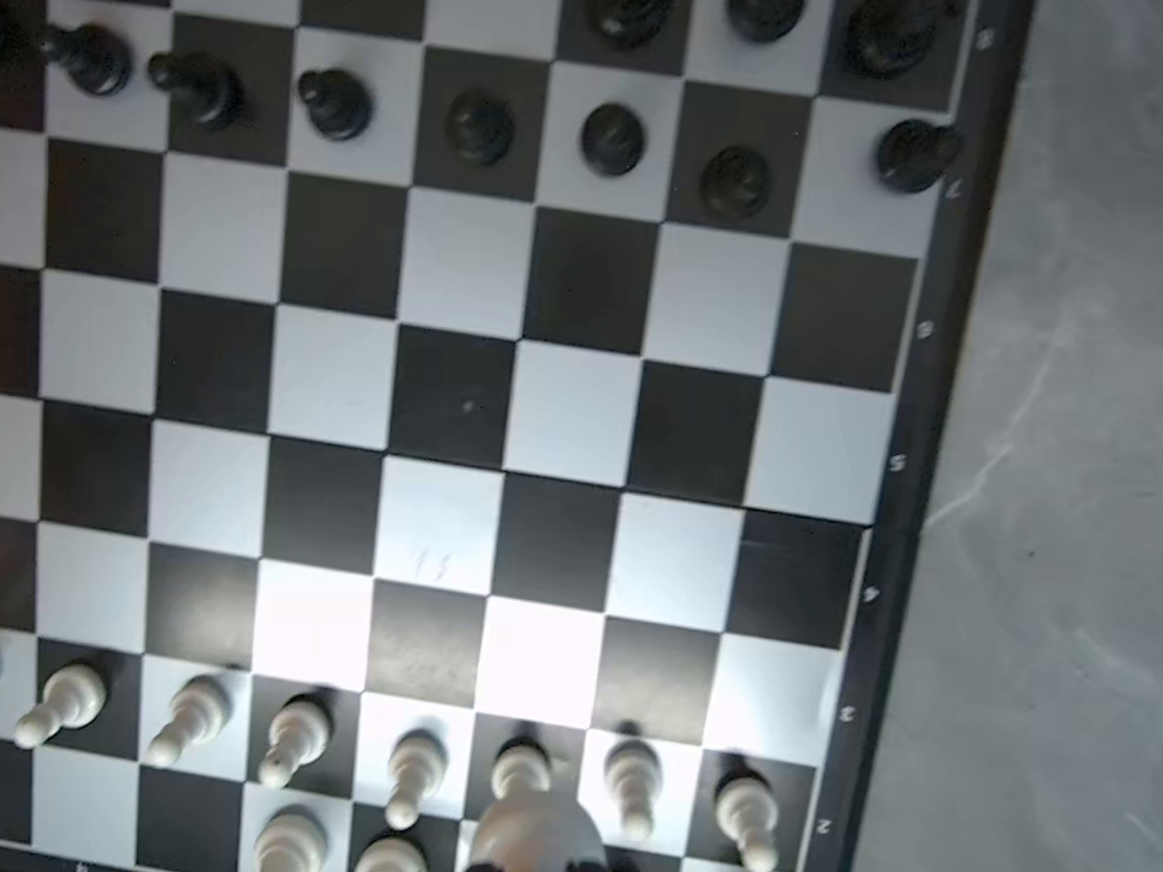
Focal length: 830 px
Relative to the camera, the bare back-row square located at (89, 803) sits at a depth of 10 inches.
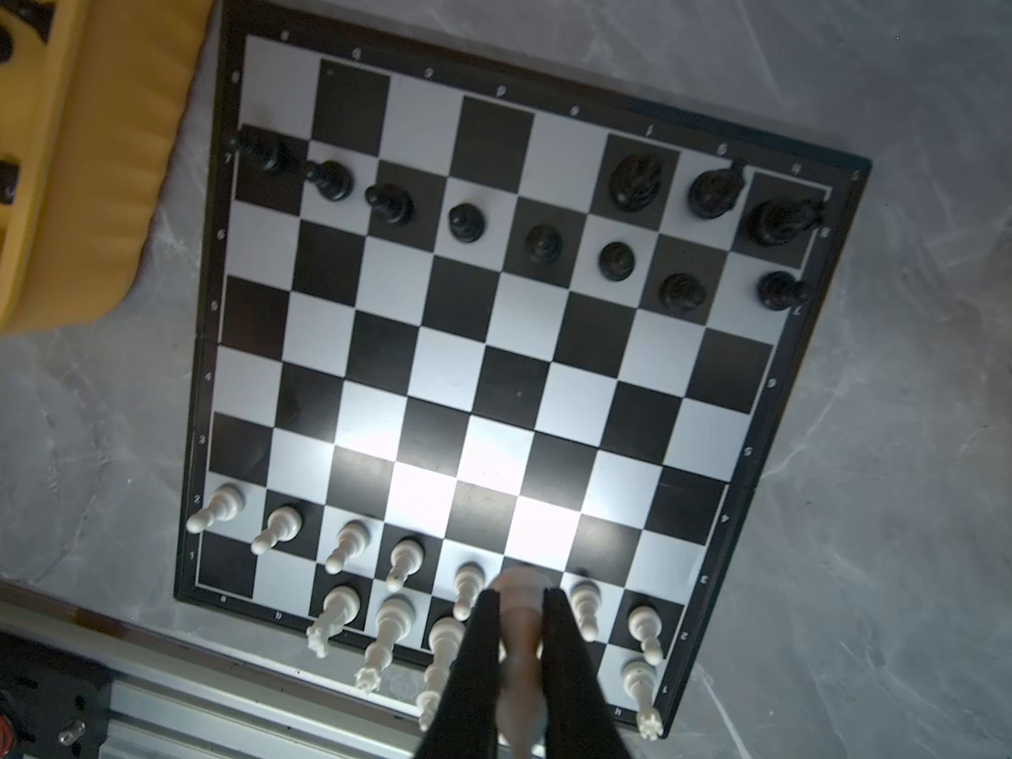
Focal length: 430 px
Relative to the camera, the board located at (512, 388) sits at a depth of 8 inches.
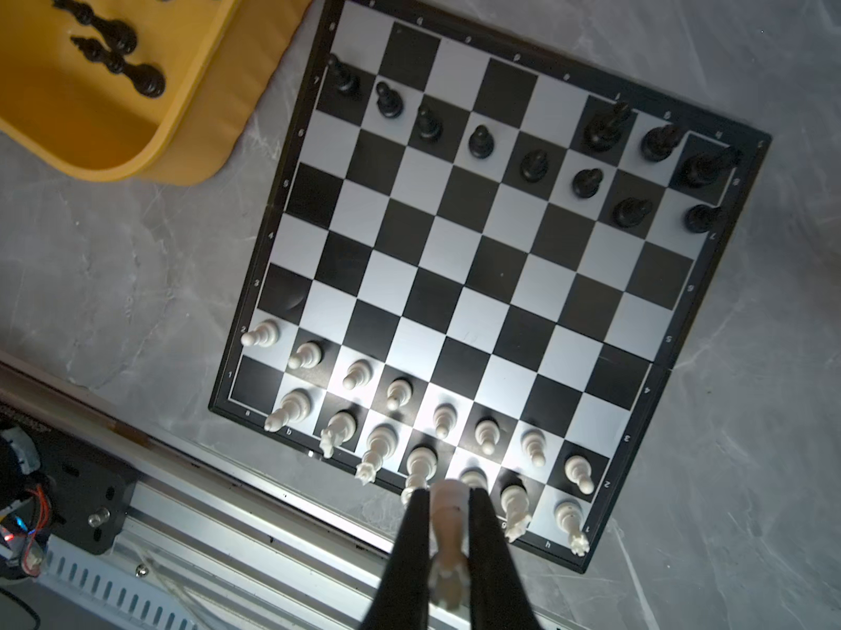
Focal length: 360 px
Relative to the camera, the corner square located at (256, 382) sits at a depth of 10 inches.
